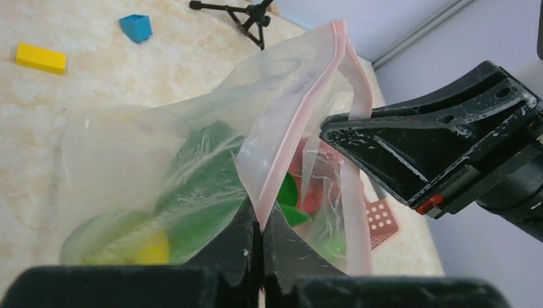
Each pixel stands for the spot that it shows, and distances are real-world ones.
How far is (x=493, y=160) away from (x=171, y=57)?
0.476 metres

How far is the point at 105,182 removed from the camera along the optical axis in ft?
1.219

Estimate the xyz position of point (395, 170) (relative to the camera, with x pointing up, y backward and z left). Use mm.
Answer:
(-12, -245, -88)

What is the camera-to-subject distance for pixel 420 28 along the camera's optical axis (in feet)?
3.204

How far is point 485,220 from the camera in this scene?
2.646 ft

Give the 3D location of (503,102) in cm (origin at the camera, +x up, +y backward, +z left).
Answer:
(3.0, -20.2, -13.5)

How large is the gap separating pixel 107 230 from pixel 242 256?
11.72 inches

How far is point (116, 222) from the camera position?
0.335m

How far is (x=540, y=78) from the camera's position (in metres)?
0.224

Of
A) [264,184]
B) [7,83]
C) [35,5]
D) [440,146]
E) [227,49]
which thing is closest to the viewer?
[264,184]

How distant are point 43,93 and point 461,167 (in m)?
0.438

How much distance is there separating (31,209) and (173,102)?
24.0 centimetres

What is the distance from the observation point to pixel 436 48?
3.134ft

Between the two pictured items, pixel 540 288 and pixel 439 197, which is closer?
pixel 439 197

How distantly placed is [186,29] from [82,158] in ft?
1.029

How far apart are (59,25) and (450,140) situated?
19.15 inches

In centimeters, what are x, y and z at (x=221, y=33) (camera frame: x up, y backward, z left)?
(22.9, -65.7, 9.6)

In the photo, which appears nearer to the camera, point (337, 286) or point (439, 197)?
point (337, 286)

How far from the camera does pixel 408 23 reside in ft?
3.170

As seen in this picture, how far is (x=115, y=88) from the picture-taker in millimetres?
462

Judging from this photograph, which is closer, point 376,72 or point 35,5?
point 35,5

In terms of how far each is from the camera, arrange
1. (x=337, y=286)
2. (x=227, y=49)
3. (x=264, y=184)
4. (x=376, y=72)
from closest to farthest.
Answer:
(x=337, y=286) → (x=264, y=184) → (x=227, y=49) → (x=376, y=72)

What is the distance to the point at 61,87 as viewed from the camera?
0.415m
